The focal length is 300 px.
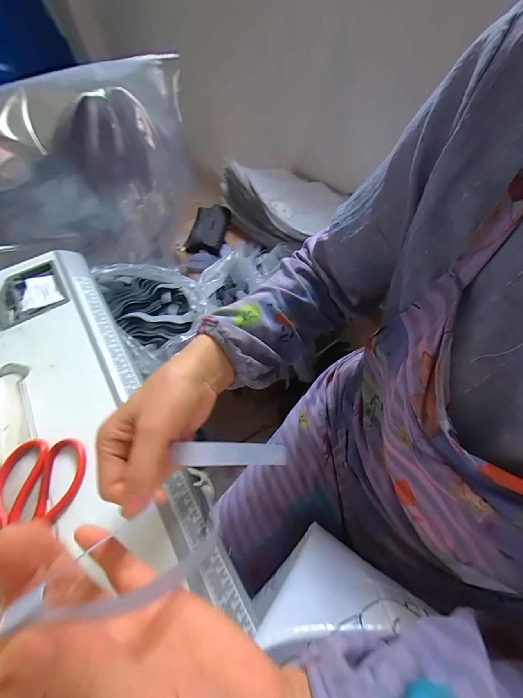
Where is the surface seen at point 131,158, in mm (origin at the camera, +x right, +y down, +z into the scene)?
(-359, -525, 825)

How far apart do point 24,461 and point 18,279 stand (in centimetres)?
31.8

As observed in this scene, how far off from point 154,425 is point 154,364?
36.6 cm

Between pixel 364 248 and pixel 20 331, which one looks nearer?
pixel 364 248

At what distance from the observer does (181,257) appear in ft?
3.495

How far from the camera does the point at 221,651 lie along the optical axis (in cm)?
14.5

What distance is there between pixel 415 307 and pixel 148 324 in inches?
22.19

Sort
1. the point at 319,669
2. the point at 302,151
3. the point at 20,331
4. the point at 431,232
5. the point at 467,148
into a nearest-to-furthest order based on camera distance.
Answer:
the point at 319,669 < the point at 467,148 < the point at 431,232 < the point at 20,331 < the point at 302,151

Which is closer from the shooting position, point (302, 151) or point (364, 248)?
point (364, 248)

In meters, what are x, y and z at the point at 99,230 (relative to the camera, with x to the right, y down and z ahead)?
(-0.412, -0.299, 0.760)

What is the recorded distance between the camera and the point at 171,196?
1.048 metres

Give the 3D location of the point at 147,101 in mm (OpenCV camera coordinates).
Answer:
(-249, -541, 656)

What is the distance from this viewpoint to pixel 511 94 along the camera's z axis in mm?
173

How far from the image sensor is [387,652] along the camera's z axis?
0.170 metres

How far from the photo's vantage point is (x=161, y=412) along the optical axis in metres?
0.225

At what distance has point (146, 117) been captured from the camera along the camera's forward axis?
0.683m

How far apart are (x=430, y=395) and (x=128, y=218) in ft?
2.636

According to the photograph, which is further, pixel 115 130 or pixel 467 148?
pixel 115 130

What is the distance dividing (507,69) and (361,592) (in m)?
0.411

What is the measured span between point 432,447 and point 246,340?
0.181 meters

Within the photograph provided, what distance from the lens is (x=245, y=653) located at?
0.147 metres

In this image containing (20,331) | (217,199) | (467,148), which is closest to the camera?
(467,148)

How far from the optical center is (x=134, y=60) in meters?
0.601
